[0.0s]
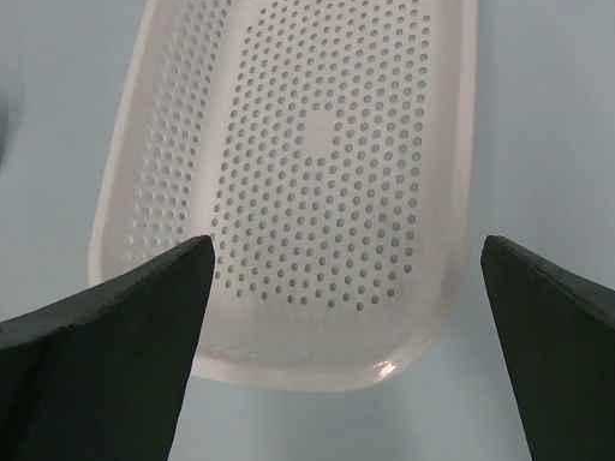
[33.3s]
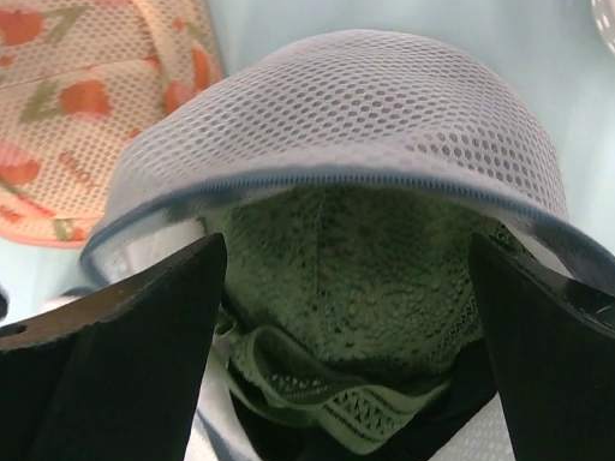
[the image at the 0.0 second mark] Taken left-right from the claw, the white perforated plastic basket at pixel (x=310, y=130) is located 31 mm left.
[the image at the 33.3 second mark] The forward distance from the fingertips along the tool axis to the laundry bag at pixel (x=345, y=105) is 17 mm.
